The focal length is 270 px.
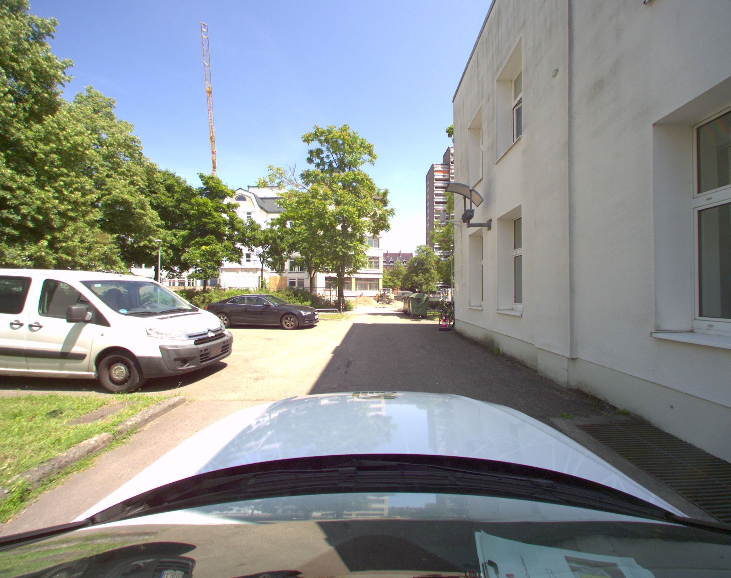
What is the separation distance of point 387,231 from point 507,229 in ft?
56.7

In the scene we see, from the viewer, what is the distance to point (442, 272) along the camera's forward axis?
1022 inches

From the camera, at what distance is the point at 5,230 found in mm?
8994

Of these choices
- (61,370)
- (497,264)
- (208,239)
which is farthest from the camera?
(208,239)

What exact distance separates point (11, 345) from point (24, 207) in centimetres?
889

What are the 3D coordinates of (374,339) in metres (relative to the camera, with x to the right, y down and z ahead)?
(0.13, 1.61, 8.56)

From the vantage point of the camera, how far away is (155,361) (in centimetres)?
409

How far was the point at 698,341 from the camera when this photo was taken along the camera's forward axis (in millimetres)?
2743

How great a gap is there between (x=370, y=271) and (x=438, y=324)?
133 ft

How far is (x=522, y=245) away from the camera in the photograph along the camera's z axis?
558 centimetres

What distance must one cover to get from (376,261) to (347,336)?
46980 millimetres

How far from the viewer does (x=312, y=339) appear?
8.65 meters

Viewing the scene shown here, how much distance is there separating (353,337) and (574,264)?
638 centimetres

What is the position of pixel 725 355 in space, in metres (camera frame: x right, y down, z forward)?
(3.06, 0.58, 2.36)

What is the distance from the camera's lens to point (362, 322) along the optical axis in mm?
13139

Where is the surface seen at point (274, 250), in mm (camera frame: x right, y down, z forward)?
(-7694, -2938, 21894)

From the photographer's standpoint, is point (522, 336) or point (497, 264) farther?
point (497, 264)

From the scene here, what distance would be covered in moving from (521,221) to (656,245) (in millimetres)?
2679

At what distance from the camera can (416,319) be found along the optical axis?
15182mm

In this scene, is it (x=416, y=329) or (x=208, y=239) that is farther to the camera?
(x=208, y=239)

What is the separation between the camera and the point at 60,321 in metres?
4.22

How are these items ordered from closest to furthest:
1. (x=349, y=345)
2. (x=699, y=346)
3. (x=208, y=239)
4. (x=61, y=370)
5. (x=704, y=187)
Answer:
(x=699, y=346) < (x=704, y=187) < (x=61, y=370) < (x=349, y=345) < (x=208, y=239)

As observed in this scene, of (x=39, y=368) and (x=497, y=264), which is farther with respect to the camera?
(x=497, y=264)
